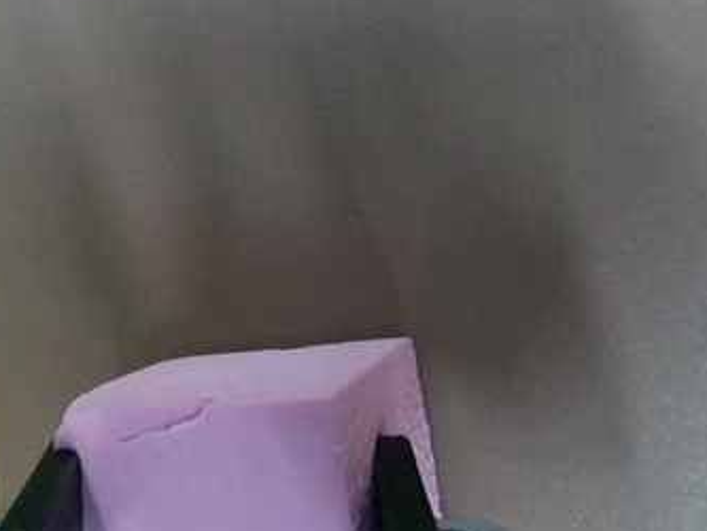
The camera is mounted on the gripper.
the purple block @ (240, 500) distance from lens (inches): 5.4
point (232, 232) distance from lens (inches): 8.0
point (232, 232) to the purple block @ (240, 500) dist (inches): 3.3
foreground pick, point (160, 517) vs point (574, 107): point (160, 517)
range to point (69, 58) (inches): 8.6
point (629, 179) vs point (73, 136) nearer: point (629, 179)
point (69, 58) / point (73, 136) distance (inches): 0.9
